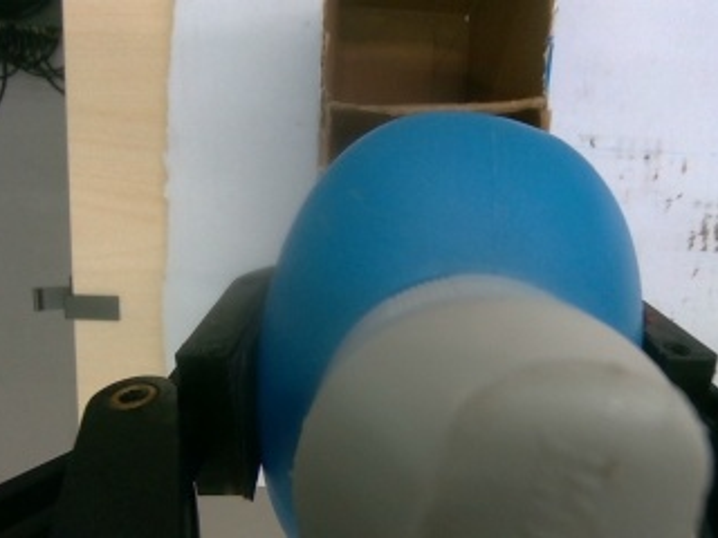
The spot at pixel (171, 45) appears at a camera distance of 374 mm.
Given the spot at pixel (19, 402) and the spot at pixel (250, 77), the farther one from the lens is the spot at pixel (19, 402).
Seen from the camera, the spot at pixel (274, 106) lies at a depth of 375 mm.
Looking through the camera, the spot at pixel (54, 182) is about 1045 mm away.
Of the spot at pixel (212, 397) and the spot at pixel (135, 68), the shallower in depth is the spot at pixel (212, 397).
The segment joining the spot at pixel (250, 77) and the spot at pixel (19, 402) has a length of 1130 mm.
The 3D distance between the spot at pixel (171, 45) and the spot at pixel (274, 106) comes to 91 mm.
